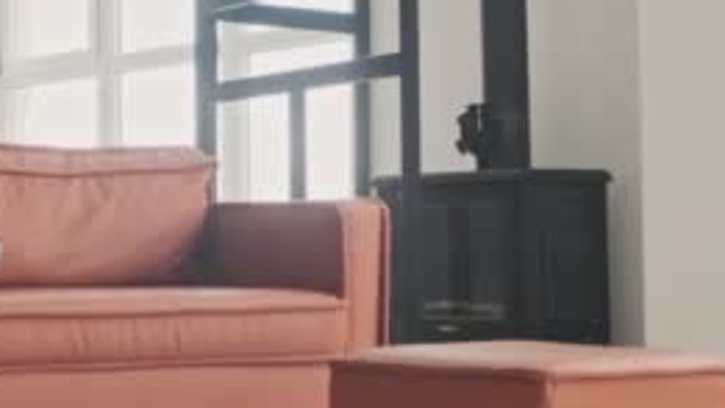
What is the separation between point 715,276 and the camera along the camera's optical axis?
464 cm

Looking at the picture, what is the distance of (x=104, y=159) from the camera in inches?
137

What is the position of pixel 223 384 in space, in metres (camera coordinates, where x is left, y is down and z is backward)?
(0.26, 0.33, -3.06)

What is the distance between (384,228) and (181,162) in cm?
51

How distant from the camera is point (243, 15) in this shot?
5.47 metres

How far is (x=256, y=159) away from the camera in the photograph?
601 centimetres

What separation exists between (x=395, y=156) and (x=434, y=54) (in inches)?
26.1

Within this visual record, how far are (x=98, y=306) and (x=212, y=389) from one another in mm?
299

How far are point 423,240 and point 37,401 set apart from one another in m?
2.39

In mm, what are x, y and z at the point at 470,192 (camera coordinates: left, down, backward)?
(-318, -34, -4906)

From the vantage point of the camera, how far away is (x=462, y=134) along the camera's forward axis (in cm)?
508

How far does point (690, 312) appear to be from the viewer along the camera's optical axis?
15.4 ft

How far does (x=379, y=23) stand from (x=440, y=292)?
38.6 inches

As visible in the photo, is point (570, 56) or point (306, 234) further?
point (570, 56)

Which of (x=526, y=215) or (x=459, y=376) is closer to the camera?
(x=459, y=376)

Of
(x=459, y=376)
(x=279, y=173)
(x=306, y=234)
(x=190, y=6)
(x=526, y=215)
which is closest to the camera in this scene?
(x=459, y=376)

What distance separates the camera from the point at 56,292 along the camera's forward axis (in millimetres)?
3037

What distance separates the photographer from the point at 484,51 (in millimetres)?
5018

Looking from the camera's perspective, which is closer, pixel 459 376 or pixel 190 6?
pixel 459 376

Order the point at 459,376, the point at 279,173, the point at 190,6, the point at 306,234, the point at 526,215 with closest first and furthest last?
the point at 459,376, the point at 306,234, the point at 526,215, the point at 279,173, the point at 190,6

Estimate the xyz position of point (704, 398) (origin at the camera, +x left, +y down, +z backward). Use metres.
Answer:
(-0.55, 0.31, -2.76)

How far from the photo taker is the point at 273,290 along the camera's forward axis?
3.30m

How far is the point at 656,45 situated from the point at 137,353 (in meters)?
2.35
